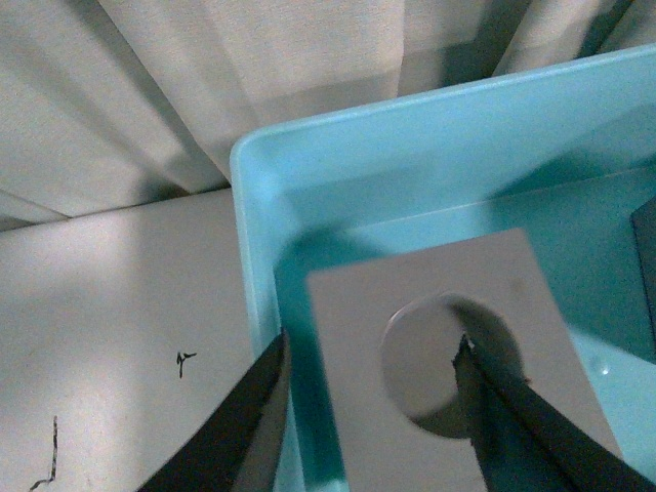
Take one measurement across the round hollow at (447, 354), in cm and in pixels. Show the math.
Actual size: about 4.9 cm
Endpoints: (401, 410), (488, 307)
Size in the image = sqrt((488 - 401)^2 + (410 - 307)^2) = 135 px
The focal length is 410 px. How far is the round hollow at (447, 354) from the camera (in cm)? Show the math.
Distance = focal length * actual size / size in the image = 410 * 4.9 / 135 = 14.9 cm
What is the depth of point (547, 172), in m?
0.243
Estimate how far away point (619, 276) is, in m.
0.237
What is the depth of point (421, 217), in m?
0.258
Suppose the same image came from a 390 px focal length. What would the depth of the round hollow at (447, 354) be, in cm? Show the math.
Distance = focal length * actual size / size in the image = 390 * 4.9 / 135 = 14.2 cm
